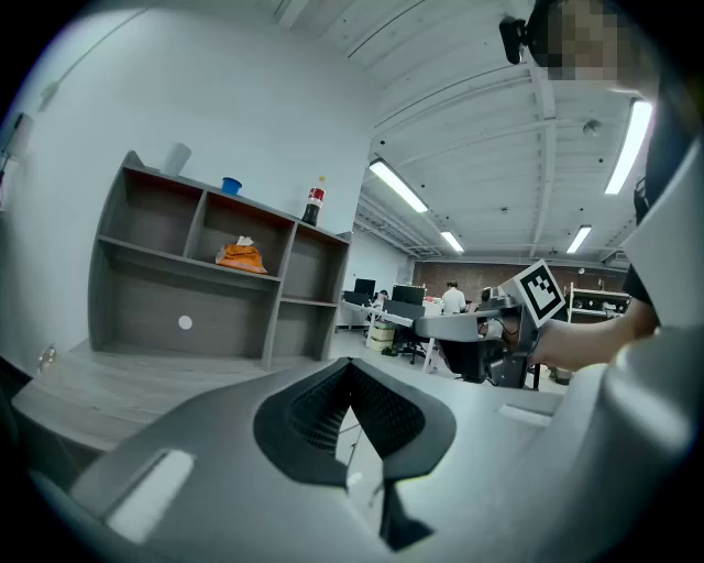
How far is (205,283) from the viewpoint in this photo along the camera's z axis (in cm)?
47.1

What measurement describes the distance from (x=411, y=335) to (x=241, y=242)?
317.5 cm

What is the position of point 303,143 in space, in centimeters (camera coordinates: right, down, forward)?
(-23.4, -64.6, 64.7)

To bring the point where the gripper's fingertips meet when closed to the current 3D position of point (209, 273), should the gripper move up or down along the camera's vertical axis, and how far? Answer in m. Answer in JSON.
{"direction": "up", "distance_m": 0.072}

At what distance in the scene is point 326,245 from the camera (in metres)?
0.78

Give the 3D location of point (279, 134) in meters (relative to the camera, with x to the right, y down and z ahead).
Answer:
(-0.324, -0.647, 0.571)

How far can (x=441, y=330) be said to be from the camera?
18.0cm

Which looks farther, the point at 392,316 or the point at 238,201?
the point at 392,316

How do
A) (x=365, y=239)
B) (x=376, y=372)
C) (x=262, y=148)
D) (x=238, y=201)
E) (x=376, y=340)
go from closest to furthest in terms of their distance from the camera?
(x=376, y=372)
(x=238, y=201)
(x=262, y=148)
(x=376, y=340)
(x=365, y=239)

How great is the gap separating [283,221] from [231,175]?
28.5 cm

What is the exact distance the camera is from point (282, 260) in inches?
22.41

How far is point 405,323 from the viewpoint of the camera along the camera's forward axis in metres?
2.37

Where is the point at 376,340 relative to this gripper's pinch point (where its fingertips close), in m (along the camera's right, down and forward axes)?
(0.462, 1.132, 2.941)

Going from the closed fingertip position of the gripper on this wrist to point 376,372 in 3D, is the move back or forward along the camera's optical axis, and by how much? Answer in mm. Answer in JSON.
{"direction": "back", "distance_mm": 21}

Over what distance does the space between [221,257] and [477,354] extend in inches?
25.55

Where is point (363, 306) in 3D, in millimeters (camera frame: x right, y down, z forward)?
(229, 559, 3313)

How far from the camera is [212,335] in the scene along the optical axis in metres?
0.49

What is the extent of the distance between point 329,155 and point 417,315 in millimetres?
2362

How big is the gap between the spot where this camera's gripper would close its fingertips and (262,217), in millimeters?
613

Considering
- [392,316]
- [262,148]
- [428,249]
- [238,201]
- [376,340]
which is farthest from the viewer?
[428,249]

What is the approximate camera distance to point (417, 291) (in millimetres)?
2633

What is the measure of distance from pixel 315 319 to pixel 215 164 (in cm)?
77.8

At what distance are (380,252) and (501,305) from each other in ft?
14.98

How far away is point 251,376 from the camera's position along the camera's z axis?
0.46m

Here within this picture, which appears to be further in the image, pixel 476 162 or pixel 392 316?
pixel 392 316

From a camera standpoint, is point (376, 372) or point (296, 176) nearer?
point (376, 372)

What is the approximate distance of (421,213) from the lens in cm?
297.7
